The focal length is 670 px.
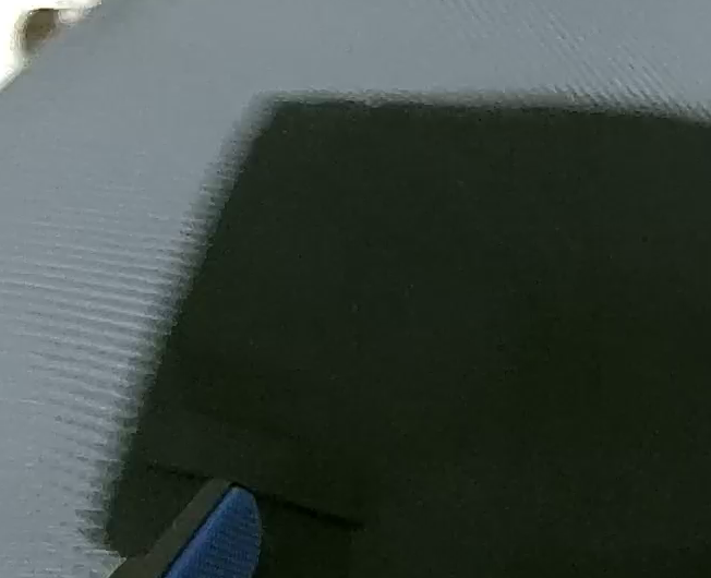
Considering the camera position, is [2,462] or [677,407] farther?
[2,462]

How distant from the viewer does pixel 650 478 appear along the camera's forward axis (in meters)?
0.149

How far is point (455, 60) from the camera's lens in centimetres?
31.7

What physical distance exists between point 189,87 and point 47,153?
0.085m

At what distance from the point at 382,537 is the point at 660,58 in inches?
10.53

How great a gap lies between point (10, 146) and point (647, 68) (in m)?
0.345

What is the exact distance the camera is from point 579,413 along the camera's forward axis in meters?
0.162

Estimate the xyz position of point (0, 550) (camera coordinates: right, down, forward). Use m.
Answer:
(-0.119, 0.079, 0.183)

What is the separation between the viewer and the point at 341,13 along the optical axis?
0.376 meters

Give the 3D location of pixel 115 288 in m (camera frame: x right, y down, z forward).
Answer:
(-0.094, 0.000, 0.249)

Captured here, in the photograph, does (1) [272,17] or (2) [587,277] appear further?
(1) [272,17]

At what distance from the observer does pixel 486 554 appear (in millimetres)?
146

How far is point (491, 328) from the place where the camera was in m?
0.178

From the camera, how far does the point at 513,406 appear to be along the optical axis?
166 millimetres

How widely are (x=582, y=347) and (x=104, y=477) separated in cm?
14.8

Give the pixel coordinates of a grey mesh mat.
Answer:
(103,120)

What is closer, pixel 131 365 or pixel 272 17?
pixel 131 365

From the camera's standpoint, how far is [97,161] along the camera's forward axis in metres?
0.313
